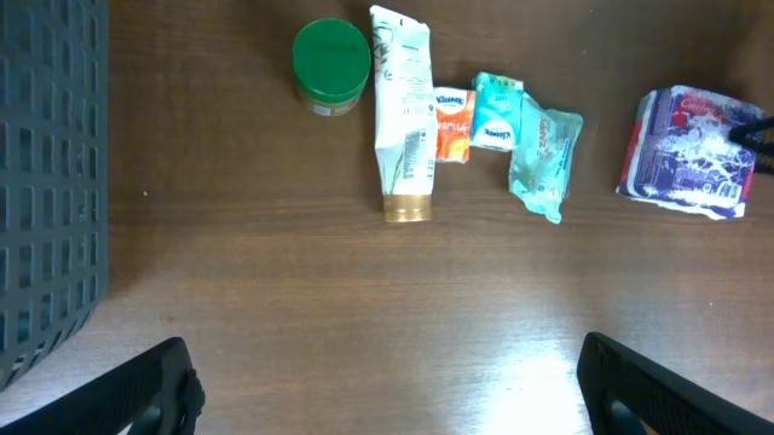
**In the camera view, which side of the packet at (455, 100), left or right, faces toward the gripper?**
Left

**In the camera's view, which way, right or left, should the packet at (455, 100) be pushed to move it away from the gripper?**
Right

